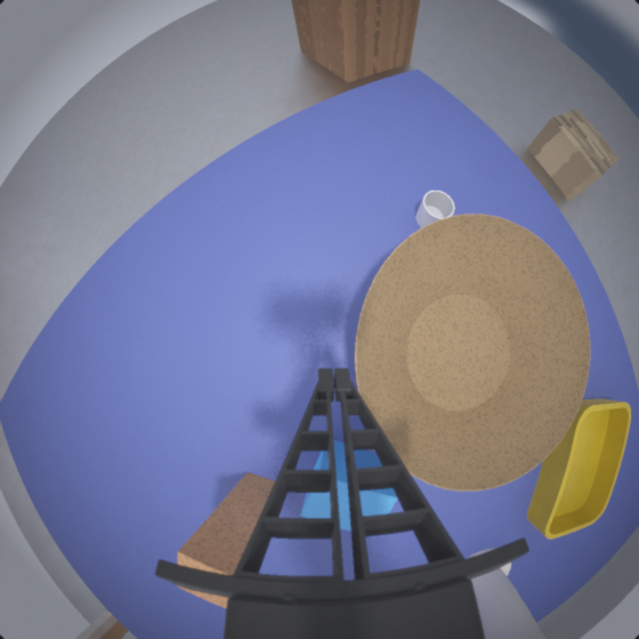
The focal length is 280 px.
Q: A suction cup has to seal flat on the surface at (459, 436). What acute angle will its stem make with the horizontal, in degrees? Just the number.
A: 38
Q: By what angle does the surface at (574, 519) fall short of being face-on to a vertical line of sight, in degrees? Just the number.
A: 89
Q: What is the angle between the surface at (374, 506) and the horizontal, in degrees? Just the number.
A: 0
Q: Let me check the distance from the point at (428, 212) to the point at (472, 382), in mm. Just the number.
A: 177
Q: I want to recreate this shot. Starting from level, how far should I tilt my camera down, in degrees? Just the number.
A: 82
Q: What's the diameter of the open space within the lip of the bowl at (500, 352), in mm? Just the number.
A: 226
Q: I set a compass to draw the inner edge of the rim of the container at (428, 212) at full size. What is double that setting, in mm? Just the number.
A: 31
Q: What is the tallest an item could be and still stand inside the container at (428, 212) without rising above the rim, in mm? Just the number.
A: 31
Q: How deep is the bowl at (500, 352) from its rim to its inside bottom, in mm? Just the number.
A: 75
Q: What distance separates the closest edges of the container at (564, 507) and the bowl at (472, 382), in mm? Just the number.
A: 61
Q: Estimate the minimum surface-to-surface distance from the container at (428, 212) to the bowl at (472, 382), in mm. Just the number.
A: 39
